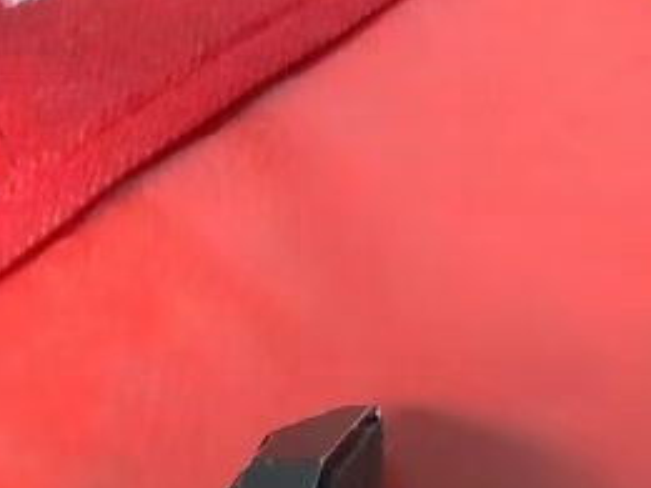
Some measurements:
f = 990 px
Which one's nearer, point <68, 158> or point <587, 331>? Answer: Point <587, 331>
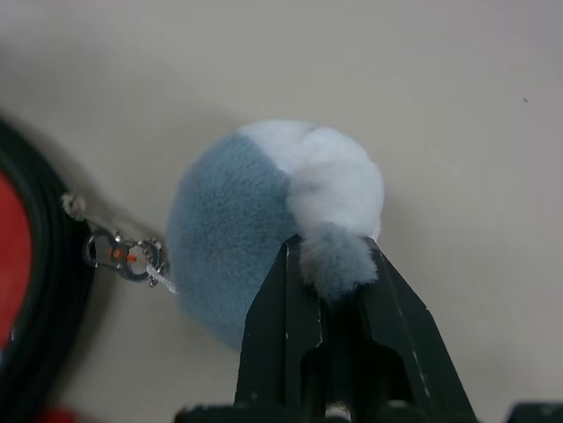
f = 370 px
Which one's nearer, point <44, 334> or point <309, 261>? Answer: Point <309, 261>
